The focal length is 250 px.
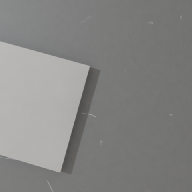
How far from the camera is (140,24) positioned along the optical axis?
23.0cm

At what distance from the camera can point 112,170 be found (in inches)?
9.22

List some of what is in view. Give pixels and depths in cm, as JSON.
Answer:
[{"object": "tile", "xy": [22, 104], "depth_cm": 22.5}]

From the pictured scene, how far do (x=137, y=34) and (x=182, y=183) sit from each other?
0.478 ft

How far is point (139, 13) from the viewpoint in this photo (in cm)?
22.9

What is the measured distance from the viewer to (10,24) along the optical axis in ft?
0.756

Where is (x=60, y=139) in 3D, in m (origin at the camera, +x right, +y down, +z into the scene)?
(-0.033, 0.040, 0.225)

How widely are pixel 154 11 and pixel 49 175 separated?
7.23 inches

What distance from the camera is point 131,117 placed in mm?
232

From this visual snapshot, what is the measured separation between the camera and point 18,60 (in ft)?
0.733

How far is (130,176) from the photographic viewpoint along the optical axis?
234mm

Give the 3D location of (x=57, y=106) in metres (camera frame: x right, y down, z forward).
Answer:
(-0.035, 0.009, 0.225)

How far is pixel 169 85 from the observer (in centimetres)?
23.1
